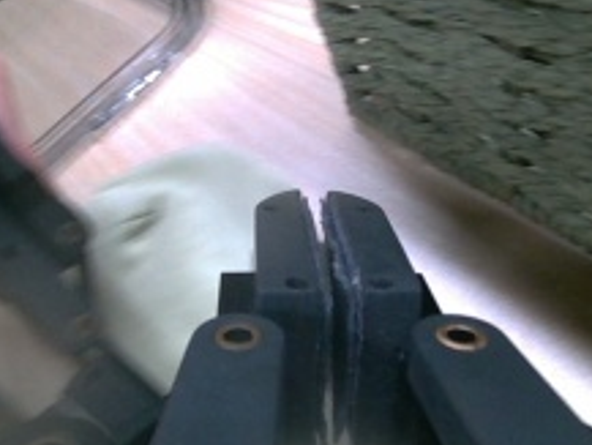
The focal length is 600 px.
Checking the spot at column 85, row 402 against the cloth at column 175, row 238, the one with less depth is the spot at column 85, row 402.
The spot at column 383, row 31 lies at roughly 144 mm from the camera.
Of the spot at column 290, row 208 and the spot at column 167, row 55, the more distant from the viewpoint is the spot at column 167, row 55.
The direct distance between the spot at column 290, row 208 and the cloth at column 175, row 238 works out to 90 mm.
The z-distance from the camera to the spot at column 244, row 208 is 185 mm.
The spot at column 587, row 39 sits 102 mm from the camera.
